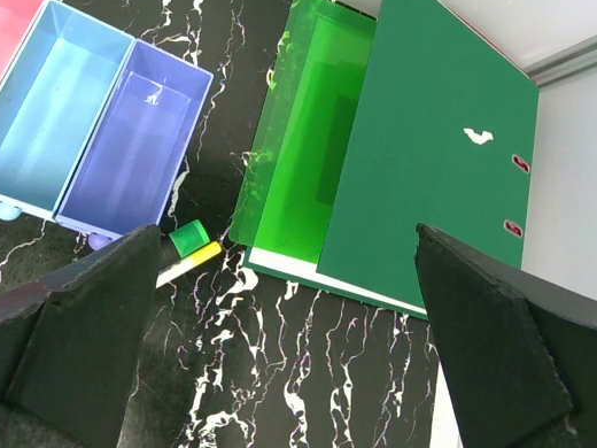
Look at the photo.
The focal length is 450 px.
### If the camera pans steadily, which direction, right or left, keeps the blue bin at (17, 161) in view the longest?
left

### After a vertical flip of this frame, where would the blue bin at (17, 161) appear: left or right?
left

